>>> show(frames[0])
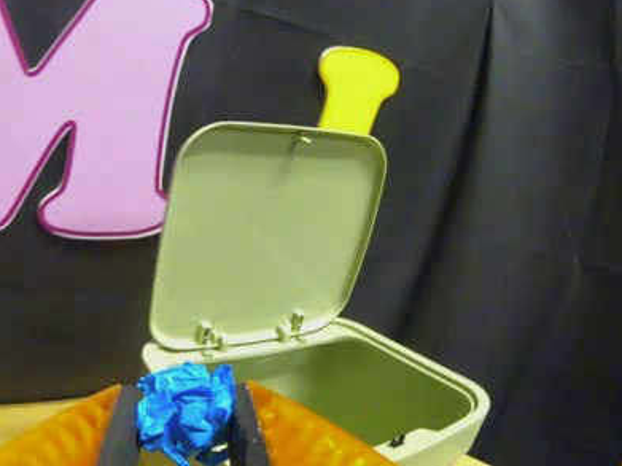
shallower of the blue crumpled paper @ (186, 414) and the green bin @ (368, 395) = The blue crumpled paper
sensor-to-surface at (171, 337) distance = 370 millimetres
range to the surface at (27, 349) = 488 millimetres
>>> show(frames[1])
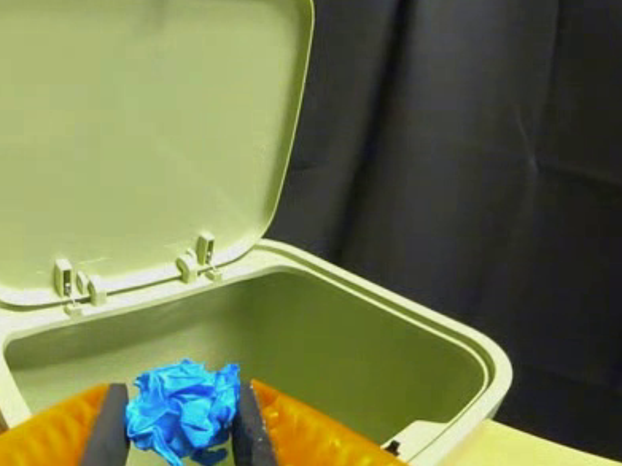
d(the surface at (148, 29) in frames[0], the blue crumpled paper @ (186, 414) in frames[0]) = 439 millimetres
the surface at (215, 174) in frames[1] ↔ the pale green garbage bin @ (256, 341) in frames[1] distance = 137 millimetres
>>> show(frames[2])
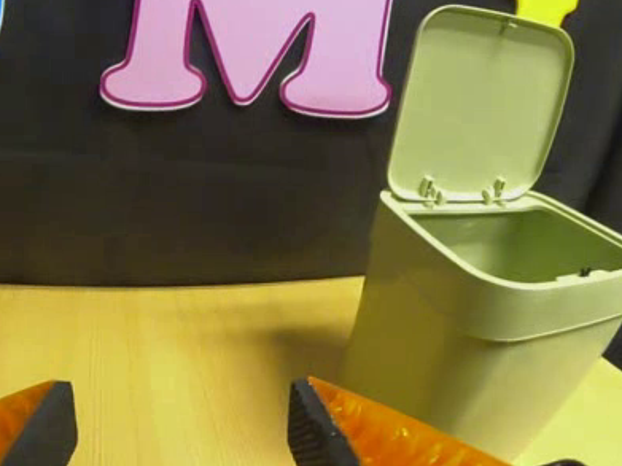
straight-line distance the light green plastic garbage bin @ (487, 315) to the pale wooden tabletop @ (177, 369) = 366 millimetres
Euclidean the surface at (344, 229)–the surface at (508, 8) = 432 millimetres
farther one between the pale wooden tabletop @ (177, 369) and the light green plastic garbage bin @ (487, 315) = The pale wooden tabletop
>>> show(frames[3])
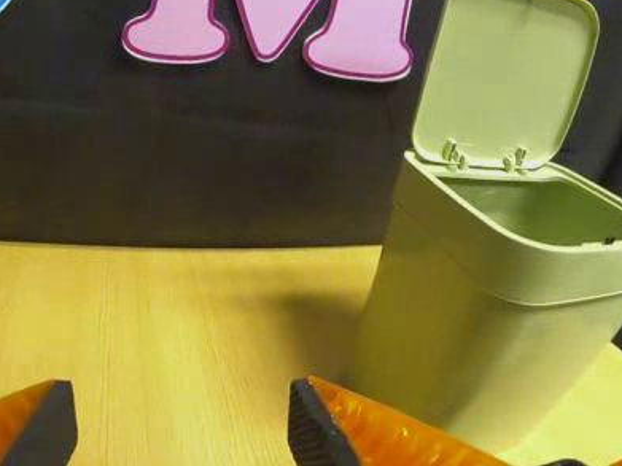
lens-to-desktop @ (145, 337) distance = 516 millimetres
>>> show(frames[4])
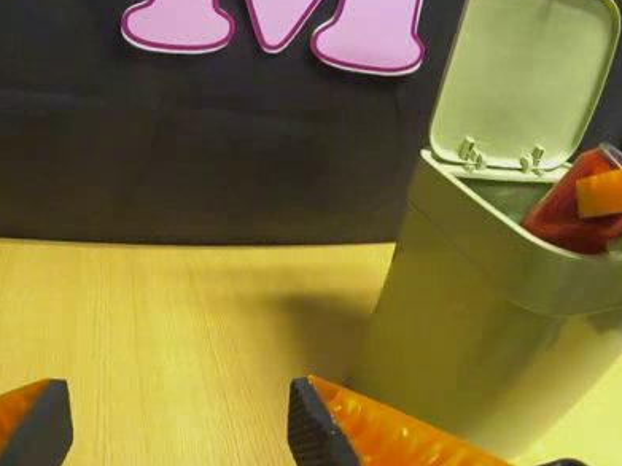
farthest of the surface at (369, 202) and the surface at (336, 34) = The surface at (369, 202)
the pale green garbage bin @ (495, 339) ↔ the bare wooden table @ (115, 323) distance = 372 millimetres
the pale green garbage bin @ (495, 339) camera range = 321 millimetres
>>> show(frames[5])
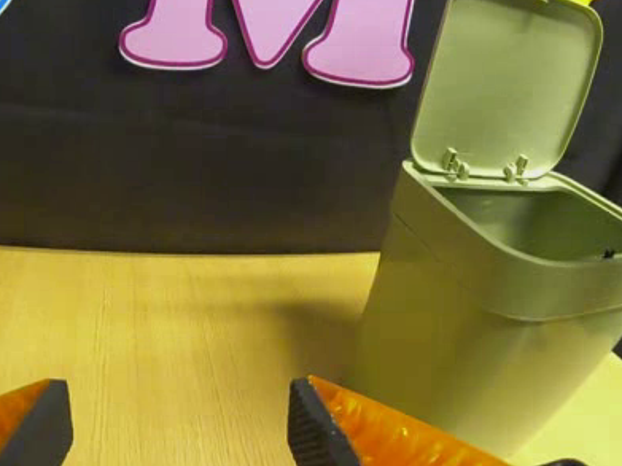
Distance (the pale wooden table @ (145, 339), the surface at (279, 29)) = 412 millimetres
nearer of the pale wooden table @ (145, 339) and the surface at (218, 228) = The pale wooden table @ (145, 339)
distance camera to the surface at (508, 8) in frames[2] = 633 millimetres
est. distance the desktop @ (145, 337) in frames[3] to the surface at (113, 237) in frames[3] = 184 millimetres
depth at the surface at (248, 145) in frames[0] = 344 millimetres
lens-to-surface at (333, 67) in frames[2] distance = 573 millimetres
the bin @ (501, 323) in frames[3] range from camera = 325 millimetres
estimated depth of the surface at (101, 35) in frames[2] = 450 millimetres
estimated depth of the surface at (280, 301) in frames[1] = 316 millimetres
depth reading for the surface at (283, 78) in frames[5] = 556 millimetres
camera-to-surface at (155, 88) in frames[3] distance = 513 millimetres
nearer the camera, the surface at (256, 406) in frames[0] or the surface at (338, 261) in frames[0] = The surface at (256, 406) in frames[0]
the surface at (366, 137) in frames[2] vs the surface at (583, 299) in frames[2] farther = The surface at (366, 137) in frames[2]
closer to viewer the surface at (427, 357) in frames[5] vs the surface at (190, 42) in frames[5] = The surface at (427, 357) in frames[5]
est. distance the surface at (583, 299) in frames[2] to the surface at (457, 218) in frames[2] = 194 millimetres
